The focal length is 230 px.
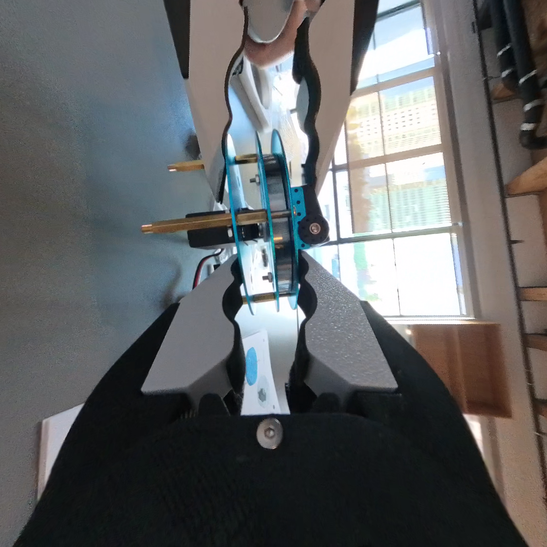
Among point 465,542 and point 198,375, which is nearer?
point 465,542

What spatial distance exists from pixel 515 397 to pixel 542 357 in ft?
1.763

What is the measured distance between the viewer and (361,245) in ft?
11.740

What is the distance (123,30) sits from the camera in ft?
0.506

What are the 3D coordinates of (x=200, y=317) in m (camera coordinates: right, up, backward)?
(-0.027, -0.016, -0.085)

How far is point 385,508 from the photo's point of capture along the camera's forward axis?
4.0cm

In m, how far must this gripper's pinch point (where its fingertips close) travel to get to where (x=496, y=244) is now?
3.796

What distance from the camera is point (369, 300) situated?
11.414 feet

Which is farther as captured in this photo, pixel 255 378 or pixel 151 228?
pixel 255 378

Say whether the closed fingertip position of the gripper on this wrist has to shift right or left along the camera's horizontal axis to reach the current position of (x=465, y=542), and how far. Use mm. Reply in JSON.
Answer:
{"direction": "right", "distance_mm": 32}

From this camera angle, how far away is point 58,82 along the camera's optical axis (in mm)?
116

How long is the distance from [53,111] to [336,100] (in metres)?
0.146

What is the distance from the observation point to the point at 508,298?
2689 millimetres

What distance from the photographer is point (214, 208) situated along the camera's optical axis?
245 millimetres

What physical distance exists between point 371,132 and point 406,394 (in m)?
4.514

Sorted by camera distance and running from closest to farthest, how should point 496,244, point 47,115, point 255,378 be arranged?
point 47,115
point 255,378
point 496,244

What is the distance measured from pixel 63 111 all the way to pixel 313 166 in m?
0.136

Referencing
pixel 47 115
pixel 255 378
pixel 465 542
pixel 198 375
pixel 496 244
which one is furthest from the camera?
pixel 496 244

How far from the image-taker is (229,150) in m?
0.136

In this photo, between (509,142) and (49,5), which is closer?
(49,5)

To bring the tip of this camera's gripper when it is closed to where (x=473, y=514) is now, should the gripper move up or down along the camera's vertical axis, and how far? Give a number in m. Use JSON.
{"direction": "down", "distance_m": 0.056}

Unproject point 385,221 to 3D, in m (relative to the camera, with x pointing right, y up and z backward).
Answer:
(1.697, 0.793, -3.483)

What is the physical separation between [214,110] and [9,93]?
8.5 centimetres

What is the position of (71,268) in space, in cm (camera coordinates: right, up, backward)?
(-10.1, 0.3, -11.5)

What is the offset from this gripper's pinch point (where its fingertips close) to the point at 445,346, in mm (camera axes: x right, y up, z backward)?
(2109, -901, -2656)

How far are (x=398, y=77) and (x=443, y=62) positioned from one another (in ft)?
1.880

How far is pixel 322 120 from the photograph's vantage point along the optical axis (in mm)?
135
